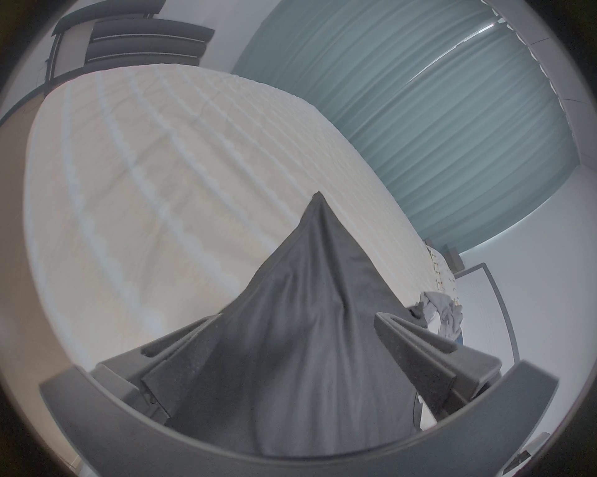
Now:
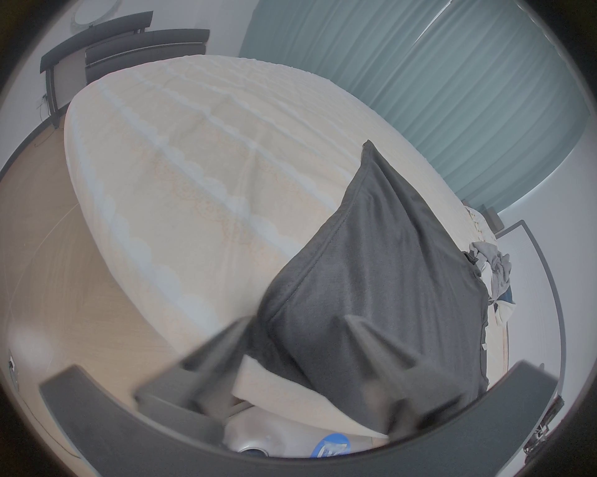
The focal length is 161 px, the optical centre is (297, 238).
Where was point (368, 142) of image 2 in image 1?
[318, 193]
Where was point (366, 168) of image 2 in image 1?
[301, 231]
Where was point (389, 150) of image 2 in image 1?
[348, 196]
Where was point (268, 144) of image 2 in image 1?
[182, 208]
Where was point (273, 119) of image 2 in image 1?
[205, 168]
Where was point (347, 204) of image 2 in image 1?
[253, 287]
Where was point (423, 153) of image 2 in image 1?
[393, 191]
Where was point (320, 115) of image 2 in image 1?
[272, 157]
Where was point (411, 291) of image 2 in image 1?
[312, 377]
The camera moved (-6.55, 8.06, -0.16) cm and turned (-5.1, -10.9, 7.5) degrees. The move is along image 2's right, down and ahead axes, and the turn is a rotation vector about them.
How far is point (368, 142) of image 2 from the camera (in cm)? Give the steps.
In image 1: (318, 193)
Lens distortion: too large to triangulate
Estimated depth ~ 31.5 cm
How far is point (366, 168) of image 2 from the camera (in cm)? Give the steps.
In image 1: (301, 231)
Lens distortion: too large to triangulate
Estimated depth ~ 24.3 cm
